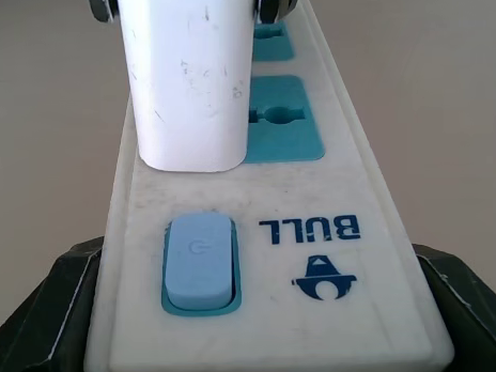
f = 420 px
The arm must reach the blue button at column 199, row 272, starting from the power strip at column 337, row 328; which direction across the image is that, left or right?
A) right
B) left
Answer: B) left
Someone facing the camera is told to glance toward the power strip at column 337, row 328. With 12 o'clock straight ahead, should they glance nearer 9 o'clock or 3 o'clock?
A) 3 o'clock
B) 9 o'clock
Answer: B) 9 o'clock
